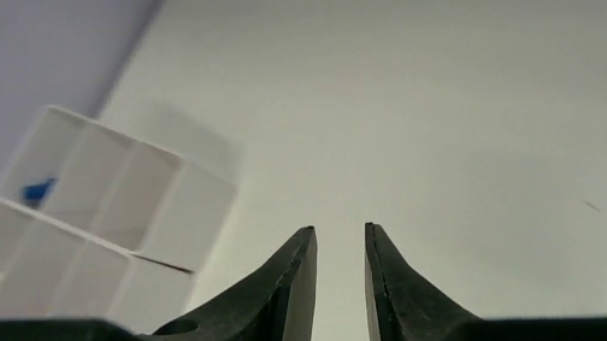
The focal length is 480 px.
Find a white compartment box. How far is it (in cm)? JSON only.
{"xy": [125, 189], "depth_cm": 42.4}
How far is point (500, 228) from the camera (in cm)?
32.9
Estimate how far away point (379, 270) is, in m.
0.104
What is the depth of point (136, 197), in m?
0.435
